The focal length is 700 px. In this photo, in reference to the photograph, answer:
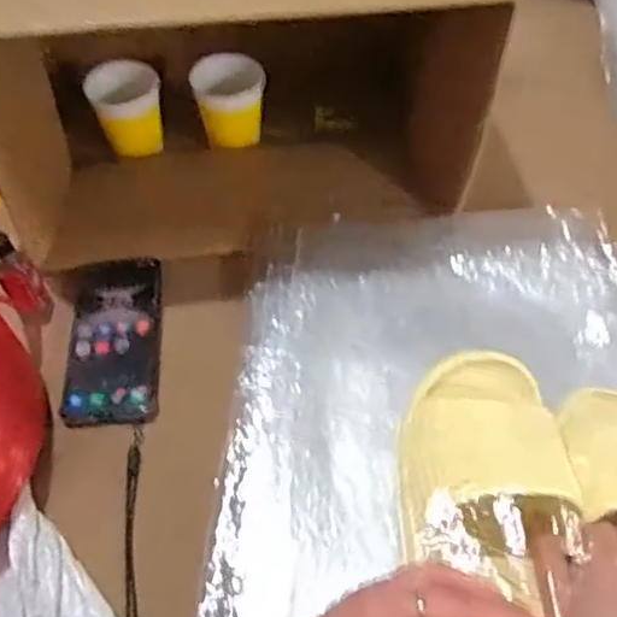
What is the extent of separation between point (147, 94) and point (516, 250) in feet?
1.290

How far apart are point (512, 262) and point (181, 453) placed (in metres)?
0.341

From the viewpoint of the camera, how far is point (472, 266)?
64.4cm

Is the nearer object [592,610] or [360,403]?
[592,610]

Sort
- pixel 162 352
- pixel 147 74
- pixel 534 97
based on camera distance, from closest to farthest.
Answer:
pixel 162 352
pixel 147 74
pixel 534 97

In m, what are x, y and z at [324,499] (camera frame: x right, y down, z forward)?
(0.012, 0.140, 0.515)

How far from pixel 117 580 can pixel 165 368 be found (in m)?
0.172

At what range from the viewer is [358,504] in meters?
0.512

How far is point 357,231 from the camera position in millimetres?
665

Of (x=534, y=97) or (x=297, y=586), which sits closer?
(x=297, y=586)

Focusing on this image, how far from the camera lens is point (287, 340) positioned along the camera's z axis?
0.596m

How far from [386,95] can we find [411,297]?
222 mm

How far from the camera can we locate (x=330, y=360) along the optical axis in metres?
0.588

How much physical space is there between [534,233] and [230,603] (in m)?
0.418

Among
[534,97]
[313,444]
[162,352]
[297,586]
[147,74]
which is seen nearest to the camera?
[297,586]

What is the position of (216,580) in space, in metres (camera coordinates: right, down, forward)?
(-0.063, 0.187, 0.481)

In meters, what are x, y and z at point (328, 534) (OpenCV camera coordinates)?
(0.014, 0.160, 0.499)

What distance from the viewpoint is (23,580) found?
47.4cm

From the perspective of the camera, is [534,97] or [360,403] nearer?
[360,403]

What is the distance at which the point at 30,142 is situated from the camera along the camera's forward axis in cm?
57.1

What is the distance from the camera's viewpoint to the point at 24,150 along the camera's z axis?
1.875 ft

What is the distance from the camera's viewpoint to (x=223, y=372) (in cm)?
58.0

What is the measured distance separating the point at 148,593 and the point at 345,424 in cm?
18.8
